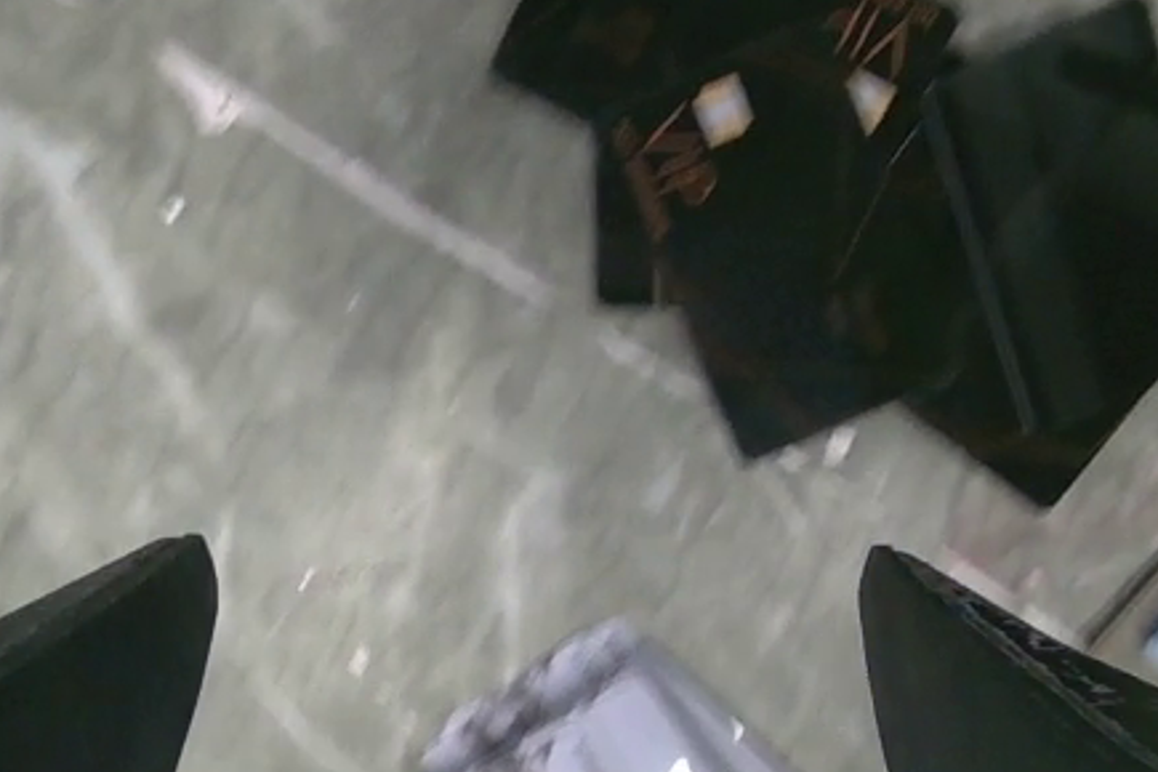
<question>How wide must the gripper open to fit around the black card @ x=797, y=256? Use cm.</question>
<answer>5.4</answer>
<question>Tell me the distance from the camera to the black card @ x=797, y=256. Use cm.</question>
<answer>25.3</answer>
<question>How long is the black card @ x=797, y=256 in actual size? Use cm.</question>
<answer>8.2</answer>
